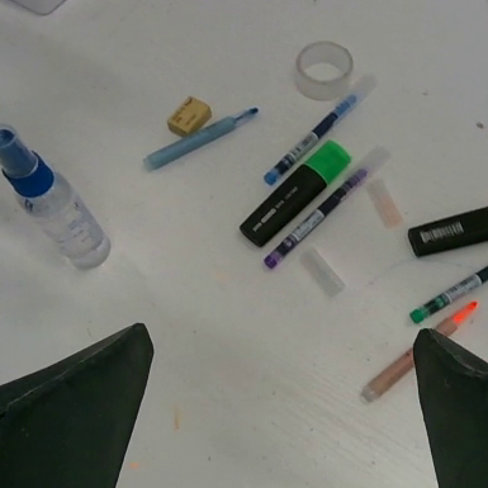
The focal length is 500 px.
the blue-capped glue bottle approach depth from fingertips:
6 inches
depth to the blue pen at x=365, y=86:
17 inches
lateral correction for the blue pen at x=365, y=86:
Right
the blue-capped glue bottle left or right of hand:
Left
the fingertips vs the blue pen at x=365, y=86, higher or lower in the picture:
Lower
